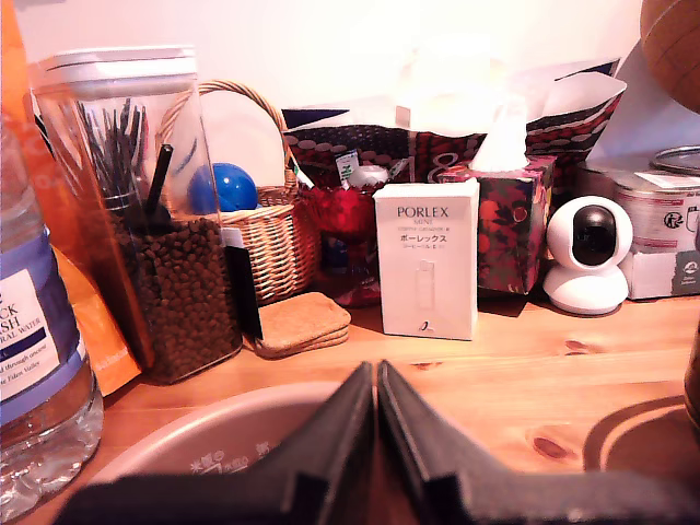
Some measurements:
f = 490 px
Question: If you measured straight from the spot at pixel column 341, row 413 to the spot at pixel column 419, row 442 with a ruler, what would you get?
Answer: ~0.018 metres

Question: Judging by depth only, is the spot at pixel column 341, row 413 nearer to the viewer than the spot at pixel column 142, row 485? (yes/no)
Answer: no

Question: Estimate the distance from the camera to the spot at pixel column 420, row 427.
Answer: ~0.093 metres

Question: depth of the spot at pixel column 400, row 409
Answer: ~0.101 metres

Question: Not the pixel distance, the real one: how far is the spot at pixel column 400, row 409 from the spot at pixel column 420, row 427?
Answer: ~0.008 metres

